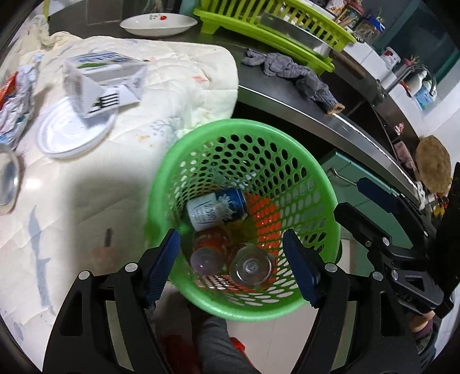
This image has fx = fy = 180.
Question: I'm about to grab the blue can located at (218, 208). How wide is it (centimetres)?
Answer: roughly 6.5 cm

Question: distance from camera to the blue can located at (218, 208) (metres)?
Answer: roughly 0.321 m

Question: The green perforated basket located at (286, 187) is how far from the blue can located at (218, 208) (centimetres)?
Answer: roughly 13.5 cm

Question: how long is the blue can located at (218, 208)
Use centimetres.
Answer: roughly 10.8 cm

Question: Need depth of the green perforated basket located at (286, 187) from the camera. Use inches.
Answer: roughly 12.9 in

